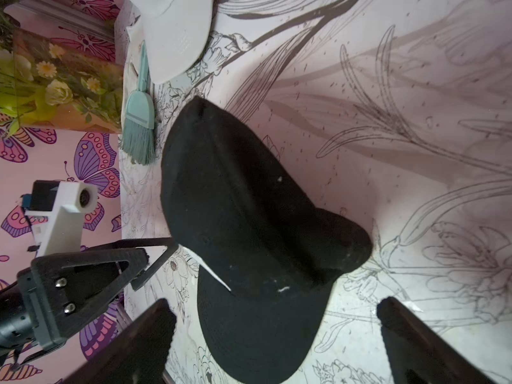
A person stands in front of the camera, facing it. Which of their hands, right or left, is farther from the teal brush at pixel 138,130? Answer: left
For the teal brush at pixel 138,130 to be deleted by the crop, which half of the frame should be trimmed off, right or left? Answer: left
